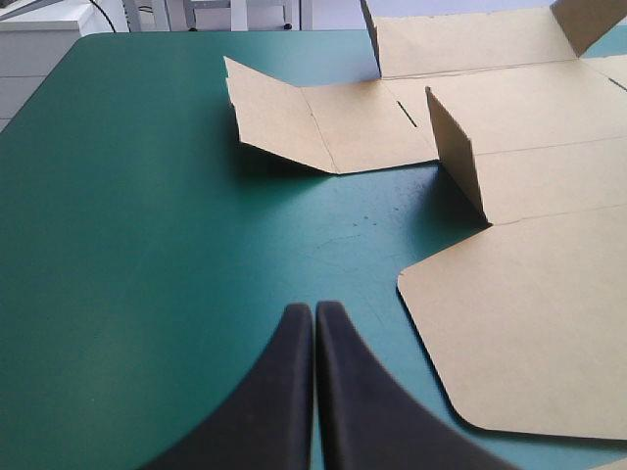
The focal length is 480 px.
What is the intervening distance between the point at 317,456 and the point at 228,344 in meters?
0.09

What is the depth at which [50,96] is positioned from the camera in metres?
0.57

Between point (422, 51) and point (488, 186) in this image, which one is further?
point (422, 51)

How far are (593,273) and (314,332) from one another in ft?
1.09

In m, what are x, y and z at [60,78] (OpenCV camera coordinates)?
(-0.307, -0.163, 0.603)

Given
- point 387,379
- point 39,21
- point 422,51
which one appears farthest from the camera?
point 39,21

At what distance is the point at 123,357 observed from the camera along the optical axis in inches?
12.20

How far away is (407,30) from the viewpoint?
607 millimetres

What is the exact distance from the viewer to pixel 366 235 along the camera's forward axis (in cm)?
39.2

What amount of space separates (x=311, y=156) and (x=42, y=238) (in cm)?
23.7

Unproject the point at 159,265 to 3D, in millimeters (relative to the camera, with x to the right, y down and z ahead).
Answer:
(-114, 42, 369)

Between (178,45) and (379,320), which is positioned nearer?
(379,320)

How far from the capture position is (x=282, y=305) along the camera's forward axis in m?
0.34

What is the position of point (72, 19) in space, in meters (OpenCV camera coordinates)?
(-0.592, -0.479, 1.220)

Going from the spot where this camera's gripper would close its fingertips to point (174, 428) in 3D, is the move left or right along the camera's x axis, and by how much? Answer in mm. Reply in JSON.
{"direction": "left", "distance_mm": 78}

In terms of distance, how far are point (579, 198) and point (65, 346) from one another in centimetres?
41.9

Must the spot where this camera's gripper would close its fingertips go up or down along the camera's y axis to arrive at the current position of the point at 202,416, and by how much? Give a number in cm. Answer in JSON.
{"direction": "down", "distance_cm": 8.7}

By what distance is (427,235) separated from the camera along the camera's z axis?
1.283 ft

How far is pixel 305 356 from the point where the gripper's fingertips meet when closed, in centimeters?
3.0

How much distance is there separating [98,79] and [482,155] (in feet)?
1.51

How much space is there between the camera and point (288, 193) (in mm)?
434

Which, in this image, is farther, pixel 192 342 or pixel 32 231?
pixel 32 231

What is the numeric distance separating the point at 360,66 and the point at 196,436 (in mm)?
610

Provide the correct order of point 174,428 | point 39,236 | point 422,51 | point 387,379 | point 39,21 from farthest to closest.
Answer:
point 39,21 → point 422,51 → point 39,236 → point 174,428 → point 387,379

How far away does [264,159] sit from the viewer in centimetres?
47.4

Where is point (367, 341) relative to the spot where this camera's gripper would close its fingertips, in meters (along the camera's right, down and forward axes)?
(0.036, 0.054, 0.197)

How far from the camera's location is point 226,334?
0.32 metres
